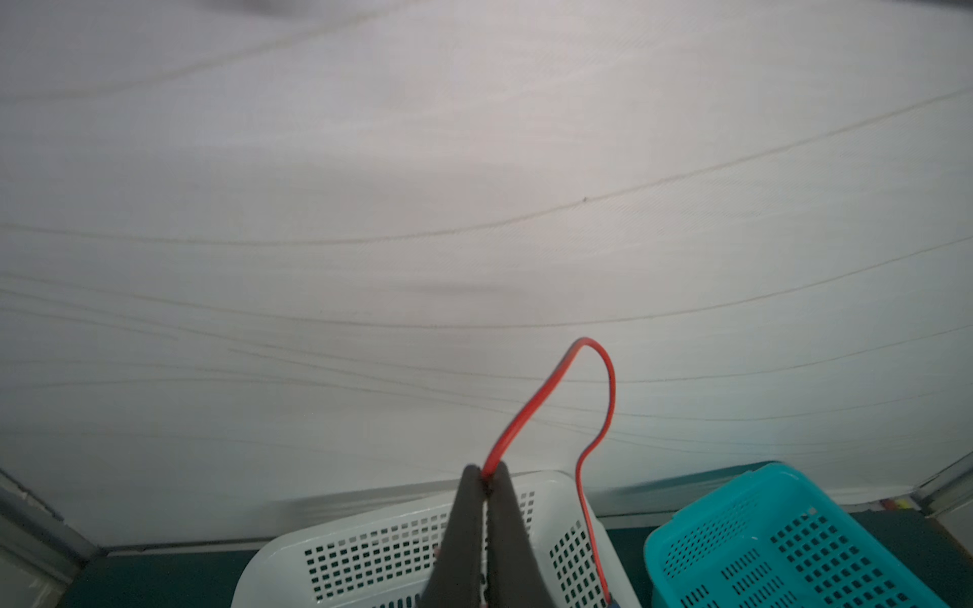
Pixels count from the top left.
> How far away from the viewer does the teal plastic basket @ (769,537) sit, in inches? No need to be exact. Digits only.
18
